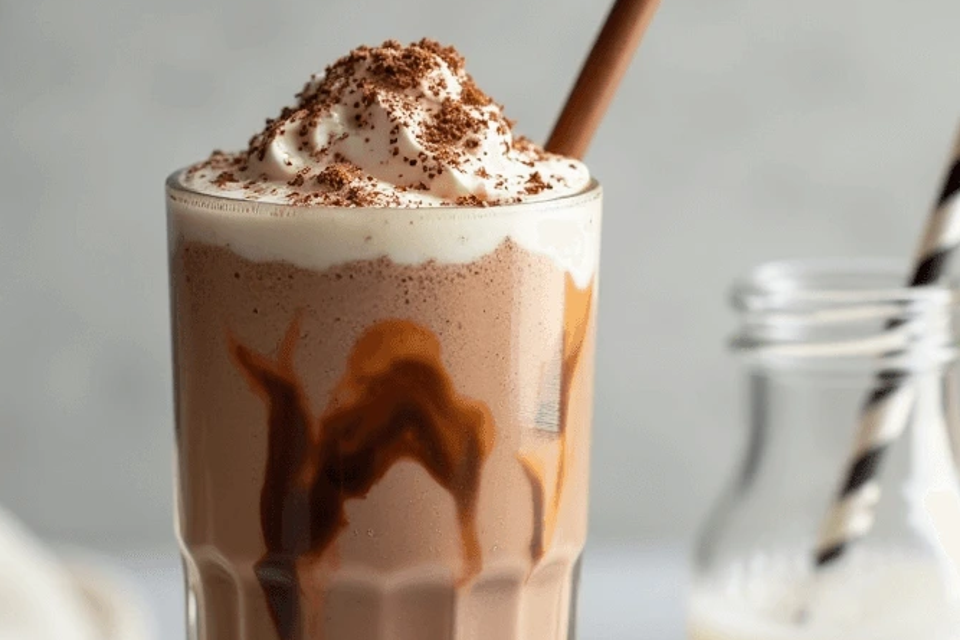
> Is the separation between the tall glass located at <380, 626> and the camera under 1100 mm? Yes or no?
yes
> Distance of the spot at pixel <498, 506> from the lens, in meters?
I'd estimate 0.532 m.
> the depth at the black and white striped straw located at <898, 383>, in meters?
I'd say 0.616 m.
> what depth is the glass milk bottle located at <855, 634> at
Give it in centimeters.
Its depth is about 61.2 cm.
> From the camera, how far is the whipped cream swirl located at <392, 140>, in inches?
Somewhere near 20.9 in.
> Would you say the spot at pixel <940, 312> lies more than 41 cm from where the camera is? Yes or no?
yes
